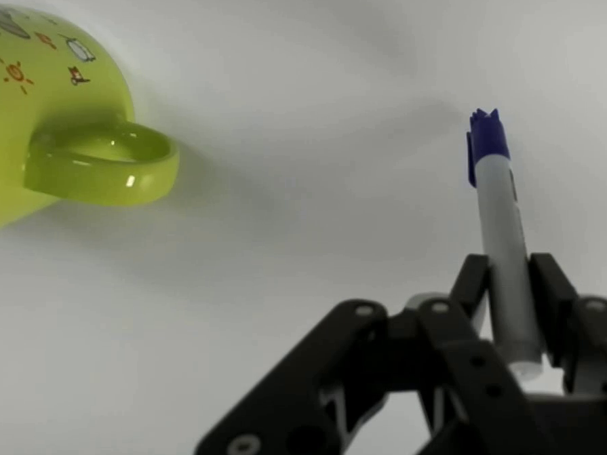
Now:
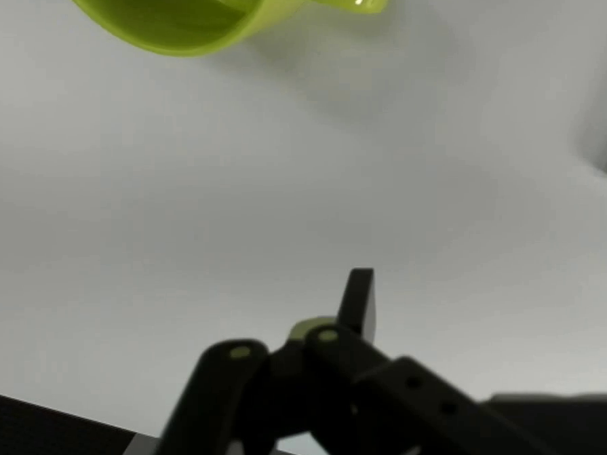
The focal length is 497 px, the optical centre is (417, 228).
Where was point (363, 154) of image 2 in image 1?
[183, 321]
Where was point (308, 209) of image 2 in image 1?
[122, 381]
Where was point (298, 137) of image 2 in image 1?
[105, 306]
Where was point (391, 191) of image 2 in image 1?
[219, 358]
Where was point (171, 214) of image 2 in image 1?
out of view
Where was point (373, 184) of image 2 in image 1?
[197, 351]
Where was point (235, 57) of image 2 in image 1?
[27, 226]
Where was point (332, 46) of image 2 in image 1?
[139, 213]
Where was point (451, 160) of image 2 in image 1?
[282, 323]
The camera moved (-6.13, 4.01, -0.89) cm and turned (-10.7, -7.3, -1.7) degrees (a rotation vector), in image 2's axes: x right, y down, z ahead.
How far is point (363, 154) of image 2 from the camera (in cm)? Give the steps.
Same point in image 1: (183, 321)
Lens distortion: small
Without the rotation = (183, 321) rotated by (10.7, 7.3, 1.7) degrees = (258, 219)
Shift in x = 258 - 363 = -105 px
Pixels from centre = 258 - 417 = -159 px
Depth = (focal length * move right - pixels from centre * move ahead) / shift = (497 * (-6.13) - (-159) * (-0.89)) / (-105) = (-3046.61 - 141.51) / (-105) = -3188.12 / (-105) = 30.4 cm
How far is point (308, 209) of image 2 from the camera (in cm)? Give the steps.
Same point in image 1: (122, 381)
Lens distortion: small
Without the rotation = (122, 381) rotated by (10.7, 7.3, 1.7) degrees = (208, 271)
Shift in x = 208 - 308 = -100 px
Pixels from centre = 208 - 417 = -209 px
Depth = (focal length * move right - pixels from centre * move ahead) / shift = (497 * (-6.13) - (-209) * (-0.89)) / (-100) = (-3046.61 - 186.01) / (-100) = -3232.62 / (-100) = 32.3 cm
